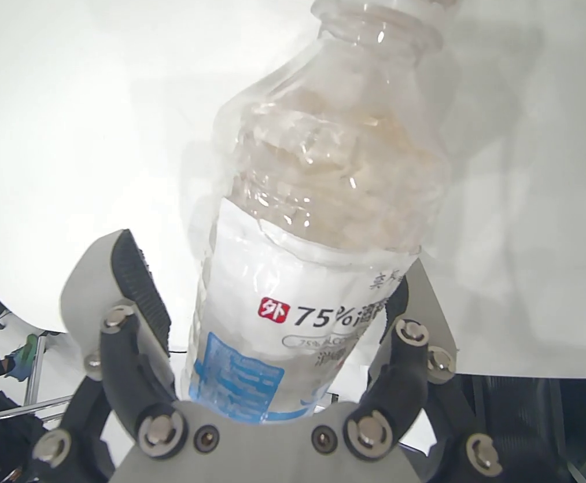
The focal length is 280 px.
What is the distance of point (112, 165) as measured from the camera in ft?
0.570

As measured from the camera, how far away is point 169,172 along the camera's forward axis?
172 mm

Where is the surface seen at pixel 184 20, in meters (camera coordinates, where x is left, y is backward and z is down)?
(0.057, -0.139, -0.118)

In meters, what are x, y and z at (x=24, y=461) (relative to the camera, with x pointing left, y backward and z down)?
(1.133, -0.961, 0.939)

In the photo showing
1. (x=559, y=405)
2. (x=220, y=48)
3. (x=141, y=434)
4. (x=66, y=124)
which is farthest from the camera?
(x=559, y=405)

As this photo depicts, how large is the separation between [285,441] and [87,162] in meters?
0.207

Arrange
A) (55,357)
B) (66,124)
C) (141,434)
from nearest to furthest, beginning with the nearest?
(141,434) < (66,124) < (55,357)

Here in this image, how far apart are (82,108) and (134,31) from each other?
0.060 m

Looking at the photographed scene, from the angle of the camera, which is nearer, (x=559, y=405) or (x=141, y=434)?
(x=141, y=434)

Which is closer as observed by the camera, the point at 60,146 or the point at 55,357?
the point at 60,146

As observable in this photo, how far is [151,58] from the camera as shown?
0.147 m

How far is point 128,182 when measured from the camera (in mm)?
177

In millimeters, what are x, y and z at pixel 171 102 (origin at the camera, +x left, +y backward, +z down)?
(71, -155, -82)

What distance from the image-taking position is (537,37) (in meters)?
0.126

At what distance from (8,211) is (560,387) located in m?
0.919

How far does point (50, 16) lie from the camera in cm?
14.4

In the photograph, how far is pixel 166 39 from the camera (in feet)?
0.469

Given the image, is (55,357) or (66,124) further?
(55,357)

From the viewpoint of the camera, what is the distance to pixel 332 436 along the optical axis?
0.204 ft

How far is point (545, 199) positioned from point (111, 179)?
0.859 feet

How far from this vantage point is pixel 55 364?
59.87 inches

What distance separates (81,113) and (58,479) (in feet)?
0.641
